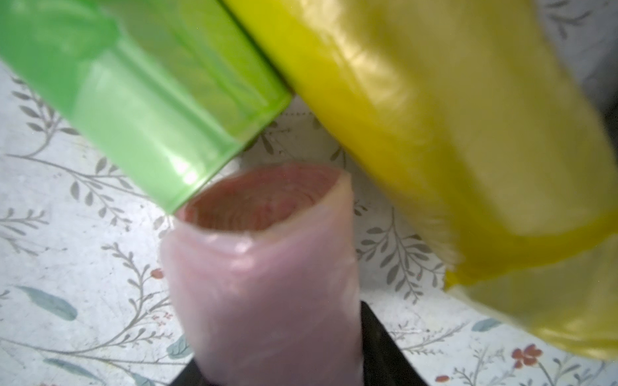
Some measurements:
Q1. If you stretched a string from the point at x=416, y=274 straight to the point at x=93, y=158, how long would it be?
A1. 14.5 centimeters

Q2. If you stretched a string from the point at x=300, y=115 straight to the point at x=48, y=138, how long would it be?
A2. 9.1 centimeters

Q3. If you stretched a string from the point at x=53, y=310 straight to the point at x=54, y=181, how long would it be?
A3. 6.1 centimeters

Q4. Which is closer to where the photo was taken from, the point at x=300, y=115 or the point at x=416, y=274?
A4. the point at x=300, y=115

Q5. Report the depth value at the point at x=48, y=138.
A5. 7.7 centimeters

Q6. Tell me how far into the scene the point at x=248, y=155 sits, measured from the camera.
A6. 8.5 centimeters

